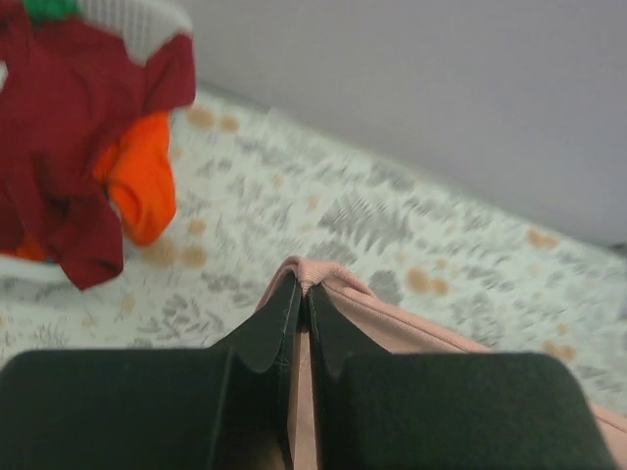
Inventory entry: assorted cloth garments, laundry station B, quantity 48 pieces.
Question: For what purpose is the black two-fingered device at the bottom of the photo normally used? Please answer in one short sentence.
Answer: It is normally used to grasp and hold objects.

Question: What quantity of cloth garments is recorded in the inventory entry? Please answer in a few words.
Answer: 48 pieces

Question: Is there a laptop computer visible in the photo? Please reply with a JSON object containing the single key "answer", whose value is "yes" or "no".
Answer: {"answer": "no"}

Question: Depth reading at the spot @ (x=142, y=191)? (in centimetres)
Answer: ~34.9cm

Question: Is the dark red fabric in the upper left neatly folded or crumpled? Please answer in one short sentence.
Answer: The dark red fabric is crumpled.

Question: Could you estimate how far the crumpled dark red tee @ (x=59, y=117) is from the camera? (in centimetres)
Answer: ~32.3cm

